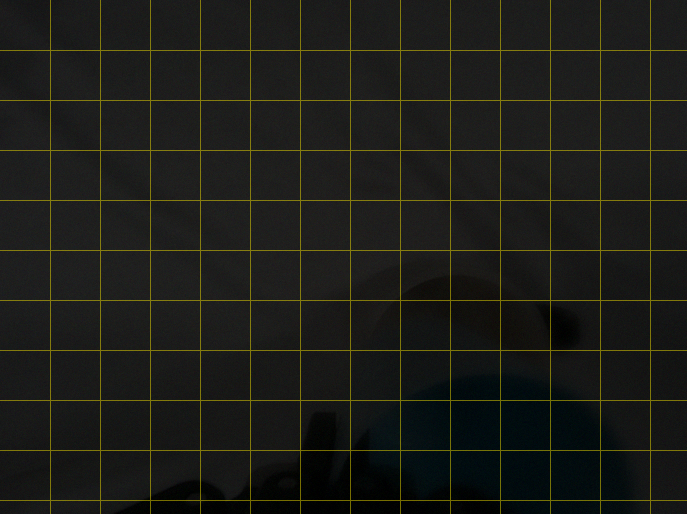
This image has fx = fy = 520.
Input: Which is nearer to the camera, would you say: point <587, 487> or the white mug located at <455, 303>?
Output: point <587, 487>
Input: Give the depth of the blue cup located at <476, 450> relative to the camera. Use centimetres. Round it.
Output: 19
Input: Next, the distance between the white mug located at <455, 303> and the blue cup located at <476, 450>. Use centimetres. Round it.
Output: 14
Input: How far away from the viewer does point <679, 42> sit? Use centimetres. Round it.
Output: 33
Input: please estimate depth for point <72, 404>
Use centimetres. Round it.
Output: 32
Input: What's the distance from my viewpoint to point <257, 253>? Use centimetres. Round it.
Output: 32
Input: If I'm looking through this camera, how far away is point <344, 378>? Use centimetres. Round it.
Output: 33
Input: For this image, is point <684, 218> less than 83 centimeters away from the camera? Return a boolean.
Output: true
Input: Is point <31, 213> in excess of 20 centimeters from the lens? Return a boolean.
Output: true
